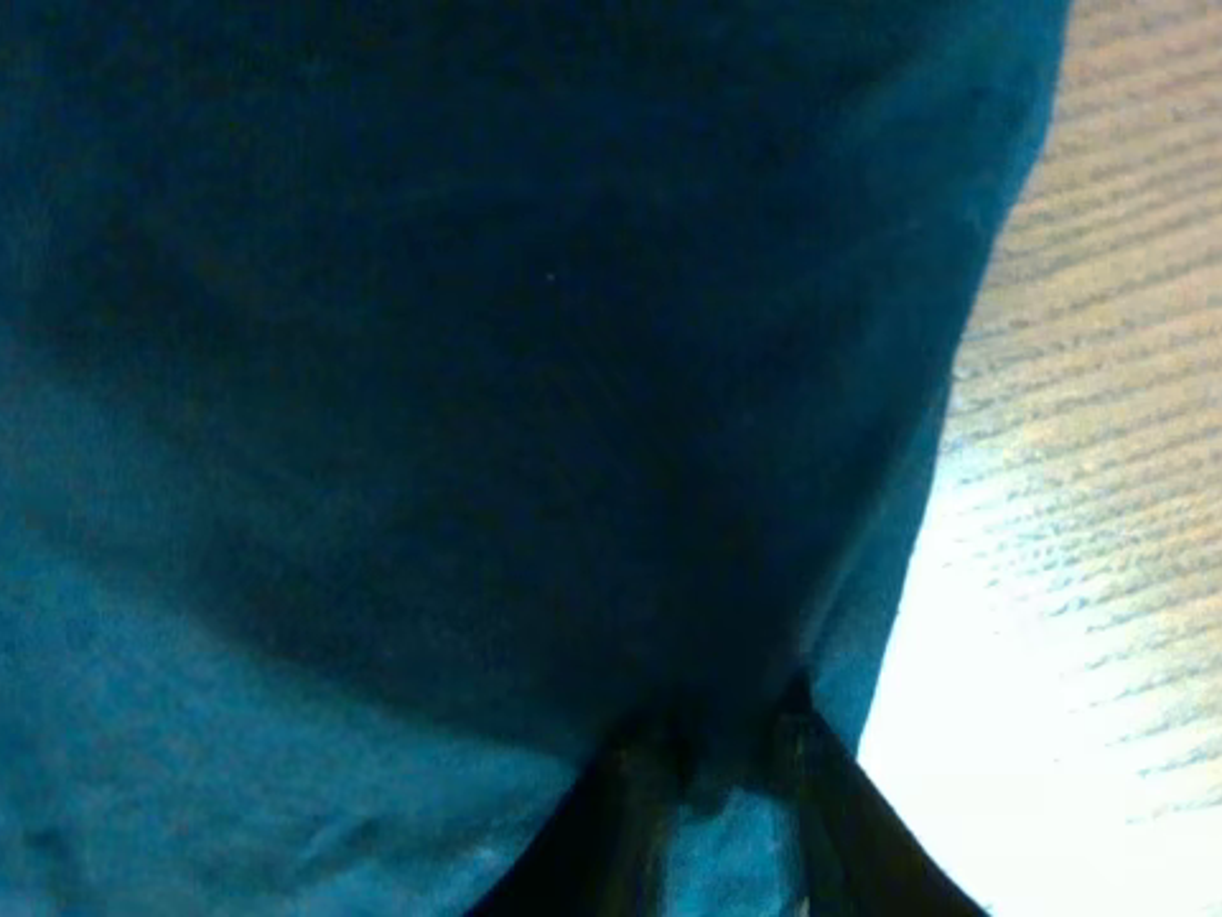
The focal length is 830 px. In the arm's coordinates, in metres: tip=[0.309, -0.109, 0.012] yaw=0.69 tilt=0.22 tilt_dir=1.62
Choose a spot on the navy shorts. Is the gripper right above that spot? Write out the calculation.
Navy shorts: at (416, 383)
Going straight down, the gripper lands at: (697, 660)
Error right in the picture ≈ -0.035 m
Error up in the picture ≈ 0.039 m
Picture right, in the arm's axes = (cos(yaw), sin(yaw)) = (cos(0.69), sin(0.69)) = (0.771, 0.637)
Picture up, in the arm's axes = (-sin(yaw), cos(yaw)) = (-0.637, 0.771)
Move = error right × picture right + error up × picture up = -0.035 × (0.771, 0.637) + 0.039 × (-0.637, 0.771) = (-0.052, 0.008) m
Target = tip + move = (0.309, -0.109) + (-0.052, 0.008) = (0.257, -0.101) m
Length of the move = √((-0.052)² + 0.008²) = 0.053 m
Lined up (within 0.02 m)? 0.053 ≥ 0.02, so no
